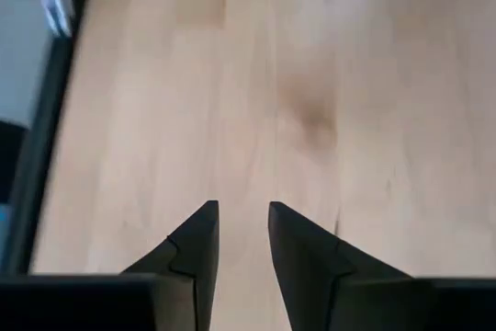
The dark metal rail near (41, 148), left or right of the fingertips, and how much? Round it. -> 0.17 meters left
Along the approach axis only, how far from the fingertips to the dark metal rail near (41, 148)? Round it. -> ~0.15 meters
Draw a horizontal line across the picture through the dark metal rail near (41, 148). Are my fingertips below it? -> yes
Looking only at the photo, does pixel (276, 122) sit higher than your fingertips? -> yes
